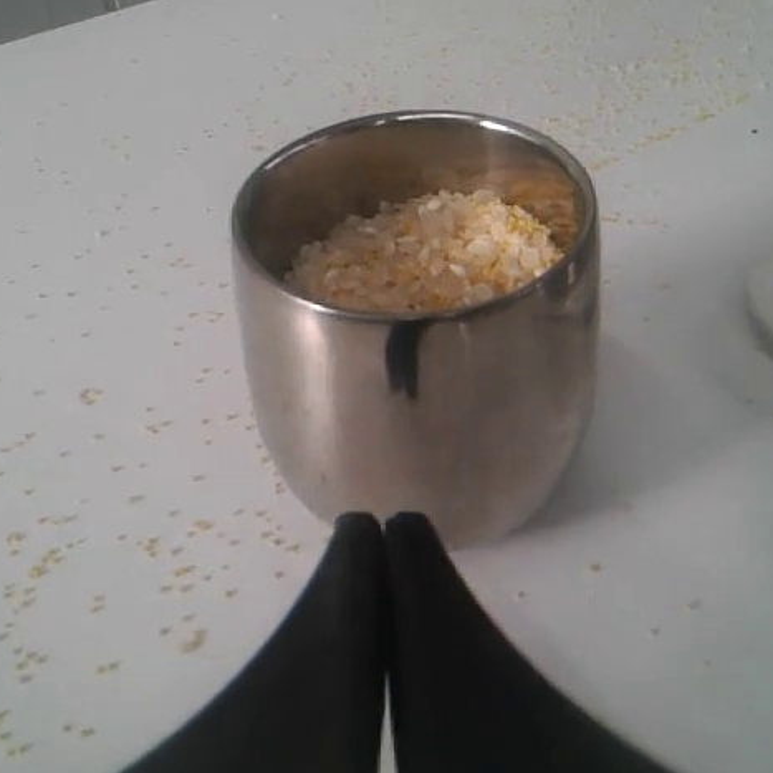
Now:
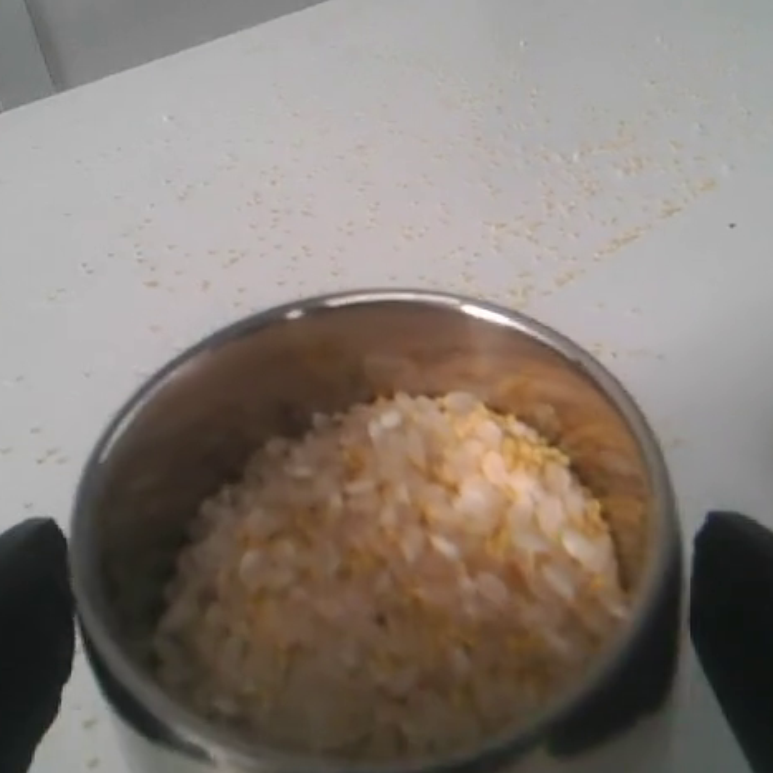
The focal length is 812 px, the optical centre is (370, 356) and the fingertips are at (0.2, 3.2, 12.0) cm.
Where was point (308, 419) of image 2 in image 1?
[377, 206]
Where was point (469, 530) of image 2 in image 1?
[474, 263]
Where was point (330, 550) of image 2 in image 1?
[384, 271]
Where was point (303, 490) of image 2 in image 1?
[369, 240]
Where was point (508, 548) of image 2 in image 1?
[498, 273]
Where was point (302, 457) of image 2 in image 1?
[370, 223]
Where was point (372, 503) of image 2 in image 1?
[414, 248]
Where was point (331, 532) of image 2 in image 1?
[386, 262]
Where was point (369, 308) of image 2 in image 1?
[423, 125]
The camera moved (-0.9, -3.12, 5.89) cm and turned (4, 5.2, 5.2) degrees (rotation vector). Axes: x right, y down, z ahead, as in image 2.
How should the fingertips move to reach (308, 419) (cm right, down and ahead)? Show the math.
Match in image 1: (377, 206)
Lens distortion: small
With the camera's turn undone = (377, 206) rotated by (-4, -5.2, -5.2) degrees = (293, 267)
Parallax in y = 267 - 419 = -152 px
Pixels from centre = 267 - 356 = -89 px
Depth = (focal length * move down - pixels from centre * move ahead) / parallax = (812 * (-3.12) - (-89) * 5.89) / (-152) = (-2533.44 - (-524.21)) / (-152) = -2009.23 / (-152) = 13.2 cm
Right of the camera = (x - centre x) * depth / focal length = (308 - 370) * 13.2 / 812 = -1.0 cm
Down from the camera = (y - centre y) * depth / focal length = (419 - 356) * 13.2 / 812 = 1.0 cm
From the fingertips = (right, down, depth) - fingertips = (-1.0, 1.0, 13.2) - (0.2, 3.2, 12.0) = (-1.2, -2.2, 1.2) cm
Between the fingers? no
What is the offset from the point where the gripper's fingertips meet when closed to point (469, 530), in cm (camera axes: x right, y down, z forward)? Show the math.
Match in image 1: (474, 263)
Lens distortion: small
With the camera's turn undone = (474, 263) rotated by (-4, -5.2, -5.2) degrees = (393, 315)
Parallax in y = 315 - 530 = -215 px
Pixels from centre = 315 - 356 = -41 px
Depth = (focal length * move down - pixels from centre * move ahead) / parallax = (812 * (-3.12) - (-41) * 5.89) / (-215) = (-2533.44 - (-241.49)) / (-215) = -2291.95 / (-215) = 10.7 cm
Right of the camera = (x - centre x) * depth / focal length = (469 - 370) * 10.7 / 812 = 1.3 cm
Down from the camera = (y - centre y) * depth / focal length = (530 - 356) * 10.7 / 812 = 2.3 cm
From the fingertips = (right, down, depth) - fingertips = (1.3, 2.3, 10.7) - (0.2, 3.2, 12.0) = (1.1, -0.9, -1.3) cm
Between the fingers? maybe
